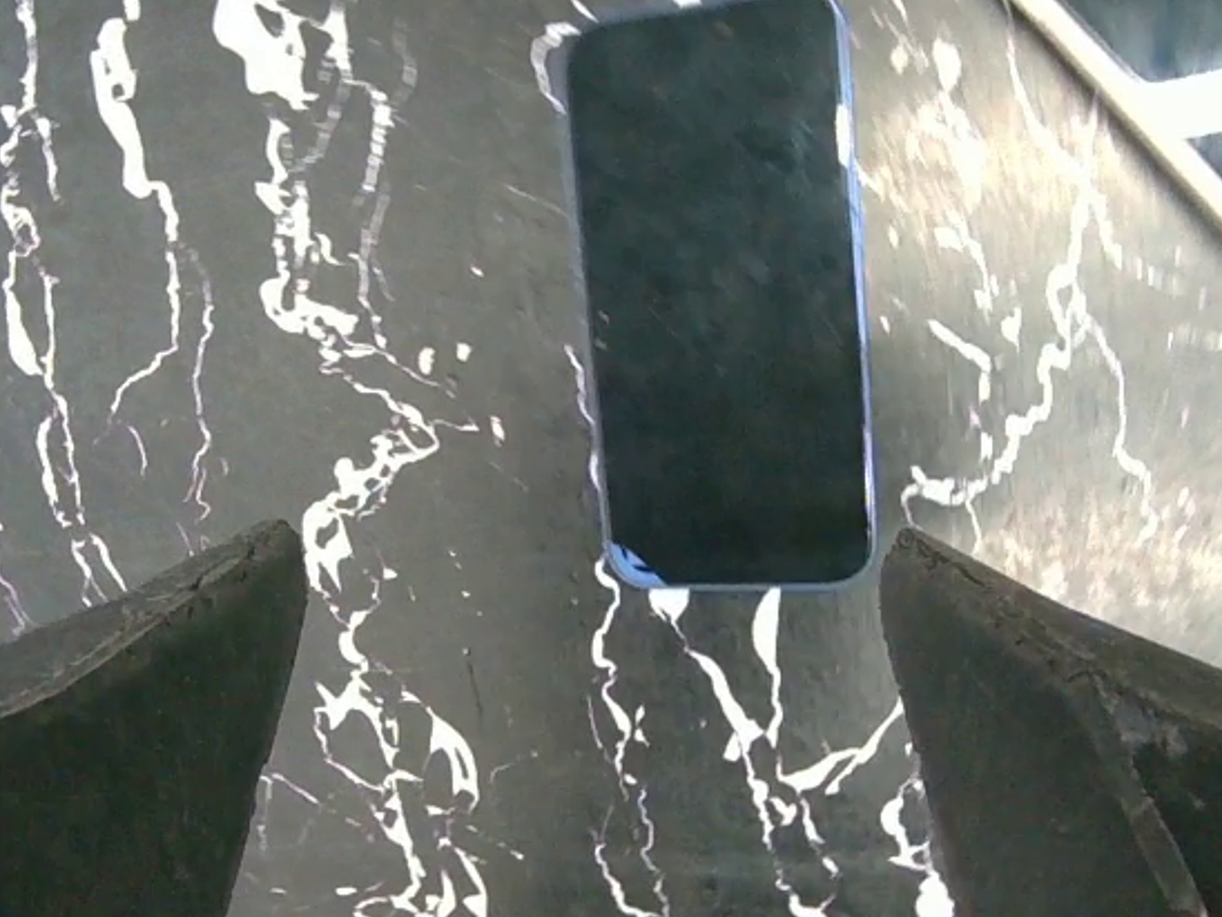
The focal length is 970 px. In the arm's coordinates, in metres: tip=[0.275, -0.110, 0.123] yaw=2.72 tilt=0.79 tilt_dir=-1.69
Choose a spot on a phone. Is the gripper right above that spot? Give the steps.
Phone: at (703, 90)
Spot straight below the gripper: (709, 452)
Error right in the picture ≈ -0.003 m
Error up in the picture ≈ 0.090 m
Picture right, in the arm's axes = (cos(yaw), sin(yaw)) = (cos(2.72), sin(2.72)) = (-0.912, 0.409)
Picture up, in the arm's axes = (-sin(yaw), cos(yaw)) = (-0.409, -0.912)
Move = error right × picture right + error up × picture up = -0.003 × (-0.912, 0.409) + 0.090 × (-0.409, -0.912) = (-0.034, -0.083) m
Target = tip + move = (0.275, -0.110) + (-0.034, -0.083) = (0.241, -0.193) m
Length of the move = √((-0.034)² + (-0.083)²) = 0.090 m
Lined up (within 0.02 m)? 0.090 ≥ 0.02, so no
